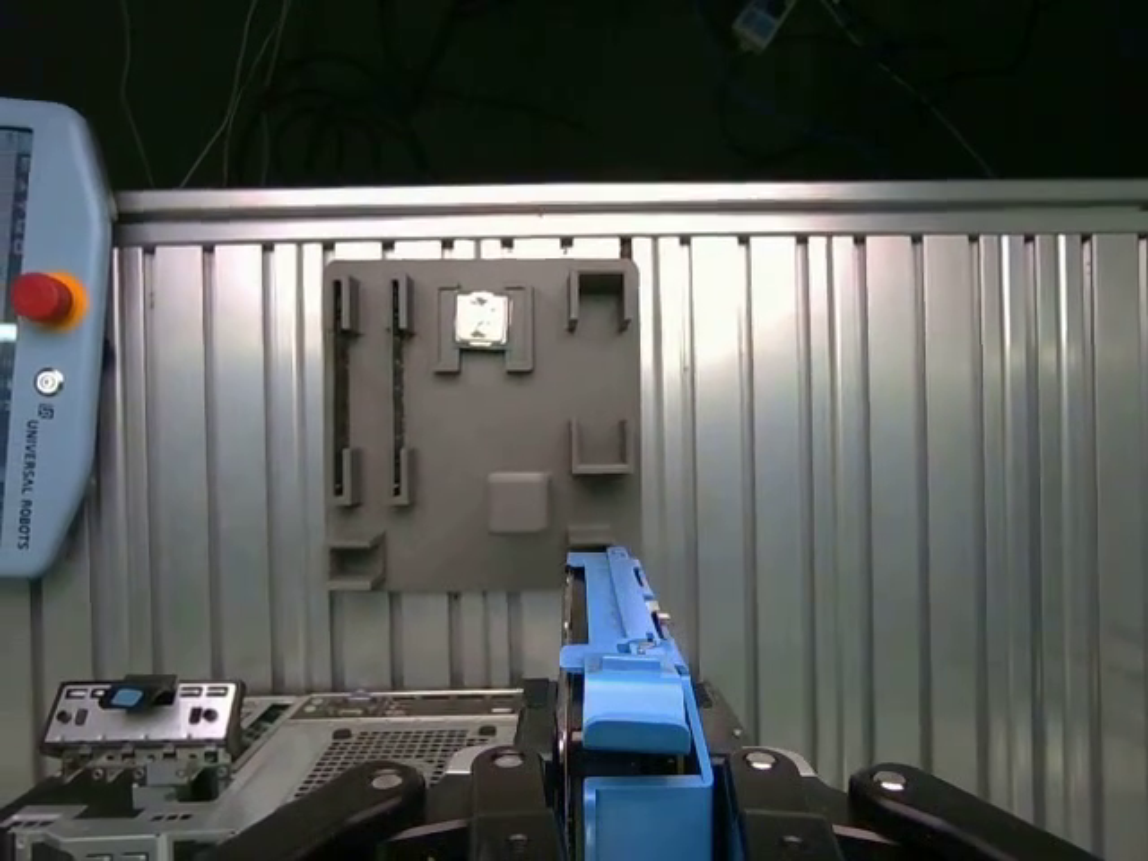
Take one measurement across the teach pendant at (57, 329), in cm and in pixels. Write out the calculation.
True span ≈ 27.9 cm
Opposite edges: (57, 104), (57, 555)
Apparent span = 555 − 104 = 451 px
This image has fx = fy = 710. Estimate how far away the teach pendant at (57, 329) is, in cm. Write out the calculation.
Distance from the camera = focal length × true span / apparent span = 710 × 27.9 / 451 = 43.9 cm
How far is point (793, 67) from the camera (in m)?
1.310
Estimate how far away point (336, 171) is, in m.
1.298
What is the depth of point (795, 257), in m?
0.479
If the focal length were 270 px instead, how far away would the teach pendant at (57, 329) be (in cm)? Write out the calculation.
Distance from the camera = focal length × true span / apparent span = 270 × 27.9 / 451 = 16.7 cm
